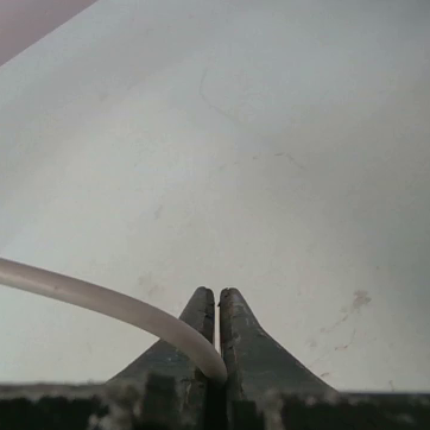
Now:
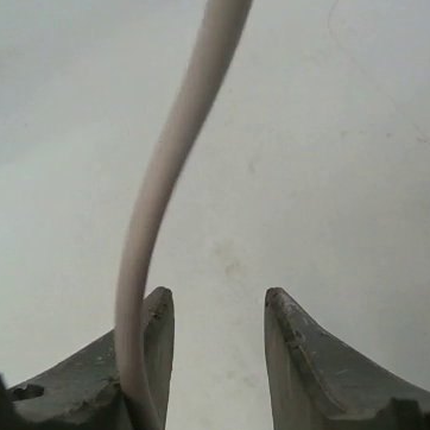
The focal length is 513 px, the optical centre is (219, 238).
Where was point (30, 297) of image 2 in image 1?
[15, 356]
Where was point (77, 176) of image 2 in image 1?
[36, 261]
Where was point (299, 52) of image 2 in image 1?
[181, 120]
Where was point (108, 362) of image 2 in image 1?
on the gripper
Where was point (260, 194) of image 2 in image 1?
[166, 232]
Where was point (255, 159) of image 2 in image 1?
[159, 208]
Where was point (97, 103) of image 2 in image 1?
[44, 205]
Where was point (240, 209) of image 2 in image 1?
[153, 247]
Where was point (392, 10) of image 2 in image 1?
[246, 65]
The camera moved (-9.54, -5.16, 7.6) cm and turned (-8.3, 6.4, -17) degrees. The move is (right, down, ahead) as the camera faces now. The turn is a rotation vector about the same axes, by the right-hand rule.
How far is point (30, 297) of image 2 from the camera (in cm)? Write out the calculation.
Same point in image 1: (15, 356)
Lens distortion: small
Without the rotation = (15, 356) rotated by (8.3, -6.4, 17) degrees = (-67, 210)
Disparity in x = -67 - 30 = -97 px
Pixels from centre = -67 - 219 = -286 px
Depth = (focal length * move right - pixels from centre * move ahead) / disparity = (513 * (-9.54) - (-286) * 7.6) / (-97) = (-4894.02 - (-2173.6)) / (-97) = -2720.42 / (-97) = 28.0 cm
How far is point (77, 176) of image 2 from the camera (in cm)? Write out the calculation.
Same point in image 1: (36, 261)
Lens distortion: small
Without the rotation = (36, 261) rotated by (8.3, -6.4, 17) degrees = (-21, 120)
Disparity in x = -21 - 77 = -98 px
Pixels from centre = -21 - 219 = -240 px
Depth = (focal length * move right - pixels from centre * move ahead) / disparity = (513 * (-9.54) - (-240) * 7.6) / (-98) = (-4894.02 - (-1824)) / (-98) = -3070.02 / (-98) = 31.3 cm
